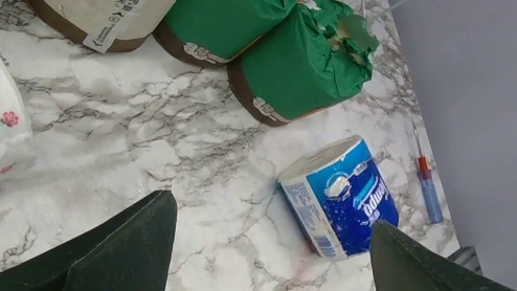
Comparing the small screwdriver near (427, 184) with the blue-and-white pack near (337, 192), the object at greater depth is the small screwdriver.
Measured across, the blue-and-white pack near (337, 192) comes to 105 mm.
